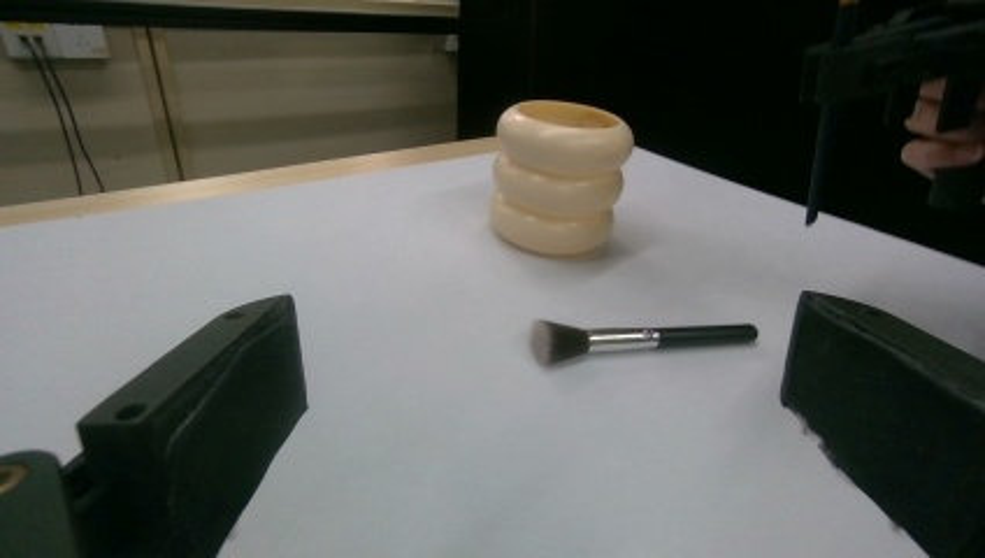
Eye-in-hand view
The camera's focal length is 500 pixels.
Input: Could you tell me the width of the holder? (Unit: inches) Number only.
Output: 4
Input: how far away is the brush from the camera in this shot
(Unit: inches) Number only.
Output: 12
